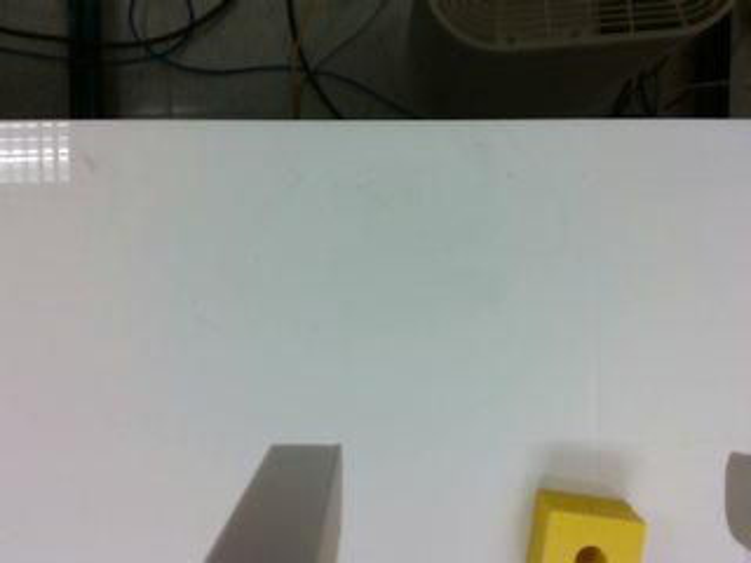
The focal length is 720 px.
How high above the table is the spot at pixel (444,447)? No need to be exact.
Around 0 in
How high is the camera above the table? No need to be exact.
Around 15 in
